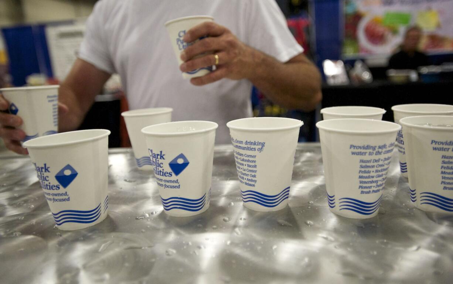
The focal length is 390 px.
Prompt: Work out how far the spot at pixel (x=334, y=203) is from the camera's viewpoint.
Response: 360 mm

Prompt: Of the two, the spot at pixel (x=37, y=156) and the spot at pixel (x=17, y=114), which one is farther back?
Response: The spot at pixel (x=17, y=114)

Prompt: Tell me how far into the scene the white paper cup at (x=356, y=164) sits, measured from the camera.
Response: 341 mm

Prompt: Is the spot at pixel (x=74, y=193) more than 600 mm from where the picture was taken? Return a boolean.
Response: False

